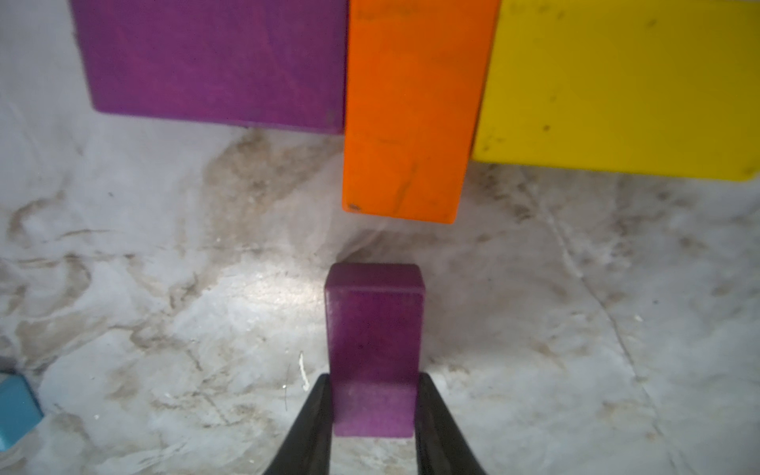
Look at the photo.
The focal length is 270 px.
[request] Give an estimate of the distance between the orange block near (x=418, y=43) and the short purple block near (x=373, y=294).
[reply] Around 5.6cm.
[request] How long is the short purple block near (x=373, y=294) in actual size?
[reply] Around 5.7cm long.
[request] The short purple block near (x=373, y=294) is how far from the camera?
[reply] That's 7.5cm.
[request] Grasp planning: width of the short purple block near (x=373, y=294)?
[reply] It measures about 2.7cm.
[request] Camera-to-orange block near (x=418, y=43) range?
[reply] Looks like 5.3cm.
